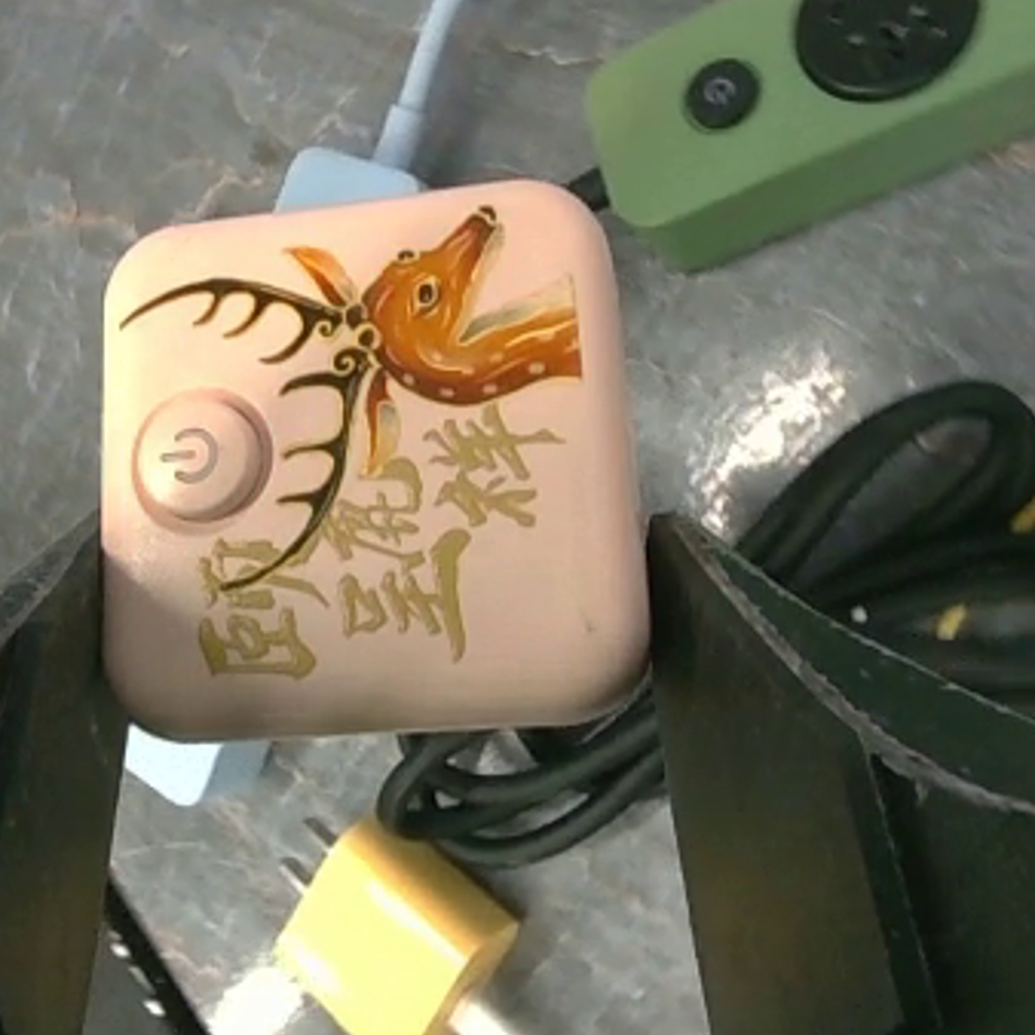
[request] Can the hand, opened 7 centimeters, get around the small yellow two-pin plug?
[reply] Yep
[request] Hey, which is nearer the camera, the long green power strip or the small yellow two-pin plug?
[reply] The long green power strip
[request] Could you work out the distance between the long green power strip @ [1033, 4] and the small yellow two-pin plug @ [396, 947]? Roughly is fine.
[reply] 24 centimeters
